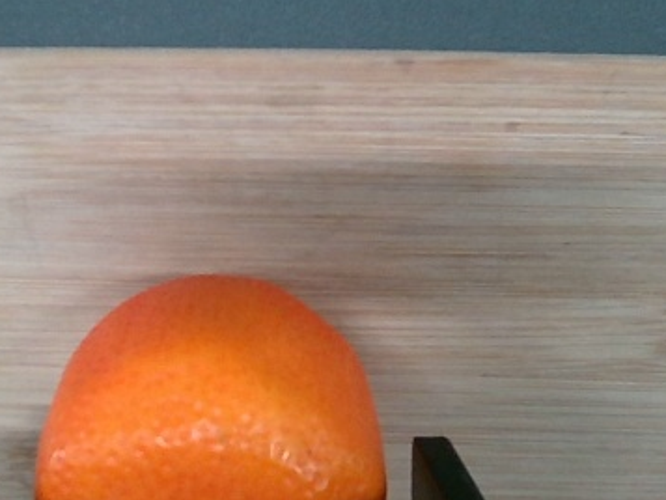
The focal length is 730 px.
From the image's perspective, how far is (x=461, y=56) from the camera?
0.16m

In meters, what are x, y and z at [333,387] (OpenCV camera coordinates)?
(0.000, 0.025, 0.135)

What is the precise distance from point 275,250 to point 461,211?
0.04 m

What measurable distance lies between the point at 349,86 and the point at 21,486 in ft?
0.42

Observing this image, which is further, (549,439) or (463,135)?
(549,439)

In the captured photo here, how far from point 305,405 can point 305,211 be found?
1.95 inches

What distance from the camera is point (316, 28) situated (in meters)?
0.16

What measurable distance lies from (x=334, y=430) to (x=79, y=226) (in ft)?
0.24

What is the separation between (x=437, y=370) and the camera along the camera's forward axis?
17.5 cm

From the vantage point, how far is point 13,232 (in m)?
0.16

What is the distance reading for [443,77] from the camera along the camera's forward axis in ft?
0.51

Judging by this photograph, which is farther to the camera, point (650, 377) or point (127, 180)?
point (650, 377)

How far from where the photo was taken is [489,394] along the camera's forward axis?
0.584ft

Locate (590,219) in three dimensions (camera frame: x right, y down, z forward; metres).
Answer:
(0.056, -0.007, 0.166)

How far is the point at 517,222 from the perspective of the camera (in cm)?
16.5

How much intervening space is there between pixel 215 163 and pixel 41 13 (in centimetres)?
5.3

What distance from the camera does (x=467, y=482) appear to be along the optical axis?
13.4 centimetres

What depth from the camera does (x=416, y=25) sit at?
165mm

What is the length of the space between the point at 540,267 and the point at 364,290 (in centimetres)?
4.0

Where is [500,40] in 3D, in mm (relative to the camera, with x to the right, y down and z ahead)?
(38, -48, 167)
